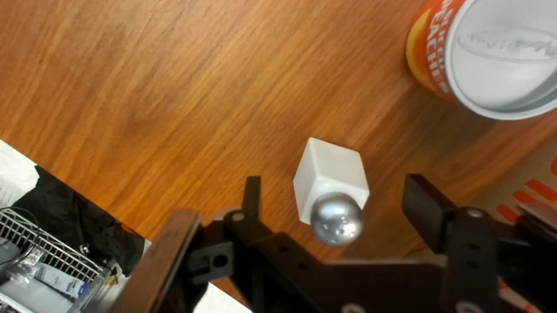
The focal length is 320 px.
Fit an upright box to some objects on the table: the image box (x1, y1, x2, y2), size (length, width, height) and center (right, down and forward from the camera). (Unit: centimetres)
1. white salt shaker: [293, 138, 369, 246]; [3.4, 2.9, 7.5]; [2.8, 1.4, 17.9] cm

